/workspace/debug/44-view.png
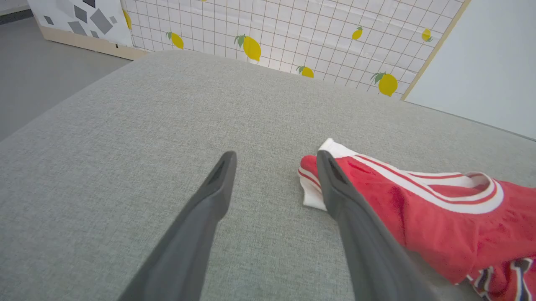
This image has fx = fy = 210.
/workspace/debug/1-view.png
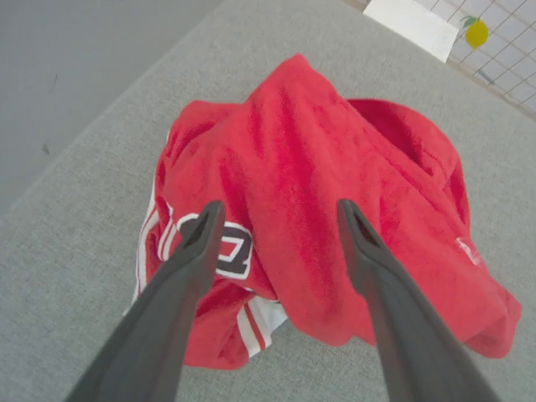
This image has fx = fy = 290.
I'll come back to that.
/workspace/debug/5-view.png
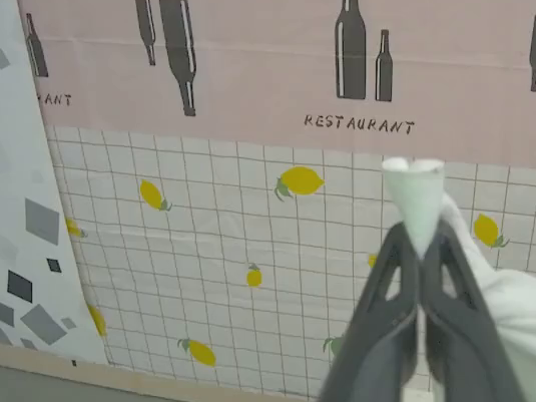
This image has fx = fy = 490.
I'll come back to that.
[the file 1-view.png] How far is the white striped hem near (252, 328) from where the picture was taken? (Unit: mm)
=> About 178 millimeters
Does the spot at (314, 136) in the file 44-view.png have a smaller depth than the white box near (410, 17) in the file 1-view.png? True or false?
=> True
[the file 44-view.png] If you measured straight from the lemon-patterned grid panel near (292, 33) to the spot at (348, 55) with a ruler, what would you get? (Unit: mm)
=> About 237 millimeters
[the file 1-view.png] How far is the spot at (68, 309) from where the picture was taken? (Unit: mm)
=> About 180 millimeters
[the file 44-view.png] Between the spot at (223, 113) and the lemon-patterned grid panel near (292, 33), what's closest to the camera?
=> The spot at (223, 113)
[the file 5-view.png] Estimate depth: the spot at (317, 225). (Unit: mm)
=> About 839 millimeters
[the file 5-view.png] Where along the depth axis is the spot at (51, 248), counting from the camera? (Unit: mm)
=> About 1090 millimeters
